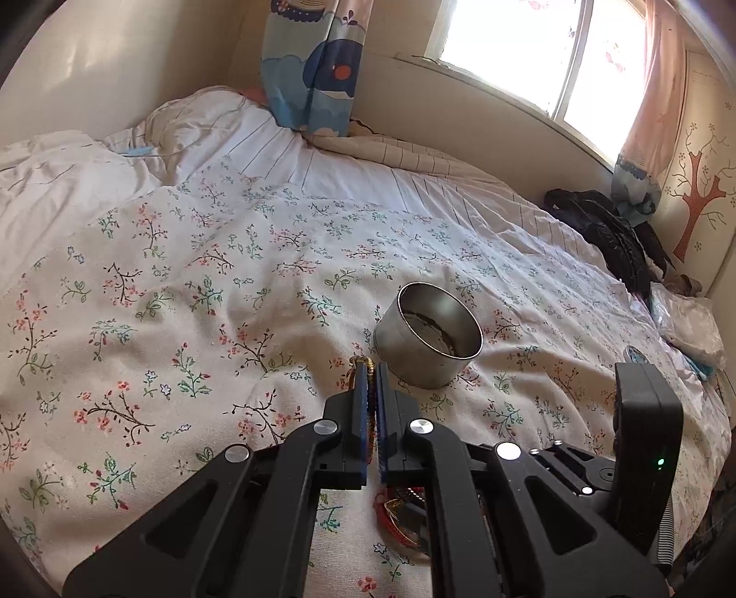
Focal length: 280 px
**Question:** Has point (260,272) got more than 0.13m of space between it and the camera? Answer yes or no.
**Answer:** yes

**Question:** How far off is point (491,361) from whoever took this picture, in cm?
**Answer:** approximately 30.4cm

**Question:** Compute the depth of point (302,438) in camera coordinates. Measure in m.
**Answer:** approximately 0.070m

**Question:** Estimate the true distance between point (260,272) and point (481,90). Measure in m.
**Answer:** approximately 1.104m

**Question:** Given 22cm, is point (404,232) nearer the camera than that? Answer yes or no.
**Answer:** no

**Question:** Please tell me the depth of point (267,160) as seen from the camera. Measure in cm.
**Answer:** approximately 58.8cm

